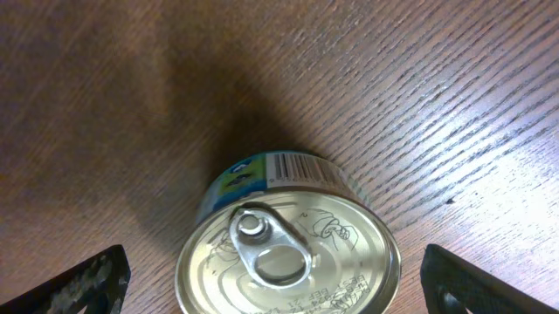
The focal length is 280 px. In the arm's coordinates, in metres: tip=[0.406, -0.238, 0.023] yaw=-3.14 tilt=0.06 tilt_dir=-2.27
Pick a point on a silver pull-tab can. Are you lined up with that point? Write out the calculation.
Silver pull-tab can: at (288, 253)
Where the gripper would land: (276, 259)
Offset right in the picture ≈ 0.004 m
Offset up in the picture ≈ 0.003 m
Picture right, in the arm's axes = (cos(yaw), sin(yaw)) = (cos(-3.14), sin(-3.14)) = (-1.000, -0.002)
Picture up, in the arm's axes = (-sin(yaw), cos(yaw)) = (0.002, -1.000)
Move = offset right * picture right + offset up * picture up = 0.004 * (-1.000, -0.002) + 0.003 * (0.002, -1.000) = (-0.004, -0.003) m
New position = tip + move = (0.406, -0.238) + (-0.004, -0.003) = (0.402, -0.241) m
Distance to move = sqrt((-0.004)^2 + (-0.003)^2) = 0.005 m
Lined up (within 0.02 m)? 0.005 < 0.02, so yes
